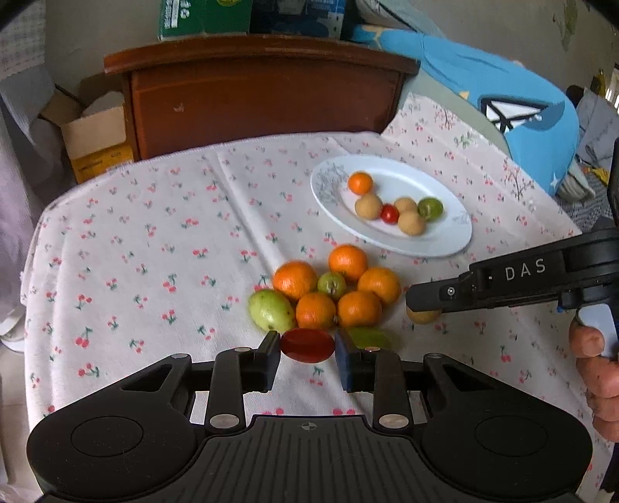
(1) Using depth, how far is the red tomato at <307, 345> from point <279, 254>?
Options: 123mm | 253mm | 519mm
Solution: 123mm
(2) Work out how far point <98, 208> is from the camera's viewpoint.
Options: 459mm | 787mm | 156mm | 267mm
Solution: 267mm
(3) Does the red tomato at <307, 345> lie beyond 80mm of the camera?
Options: Yes | No
Solution: Yes
(4) If I'm looking through this camera, how far away is point <279, 254>?
Options: 180mm | 362mm | 255mm | 513mm
Solution: 255mm
(5) Q: distance between point <344, 84> and point <170, 46>?
Options: 779mm | 462mm | 274mm
Solution: 274mm
(6) Quick one: how much further out is point <344, 84> than point <368, 231>?
Options: 244mm | 503mm | 118mm | 57mm
Solution: 118mm
(7) Depth comparison between point <170, 46> and point <300, 324>: which is farther?
Options: point <170, 46> | point <300, 324>
Solution: point <170, 46>
(8) Range to point <315, 356>?
Options: 147mm | 81mm
Solution: 147mm
